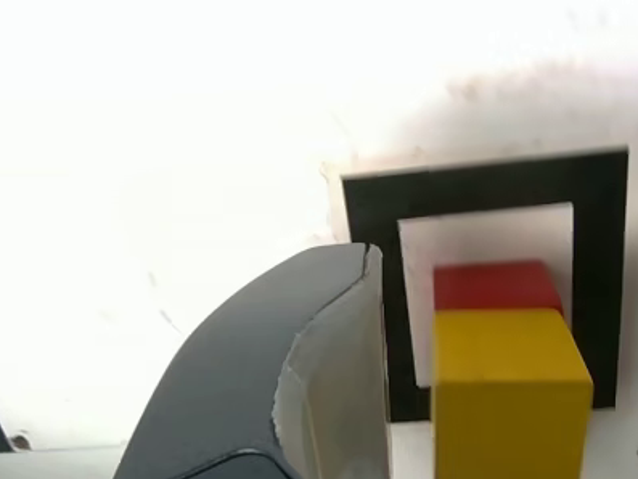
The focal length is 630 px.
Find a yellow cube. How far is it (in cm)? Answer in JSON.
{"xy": [510, 402], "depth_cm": 16.5}
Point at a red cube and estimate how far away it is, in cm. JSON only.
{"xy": [498, 286], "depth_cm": 21.2}
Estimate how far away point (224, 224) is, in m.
0.229
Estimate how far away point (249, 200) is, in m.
0.225
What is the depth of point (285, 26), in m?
0.198
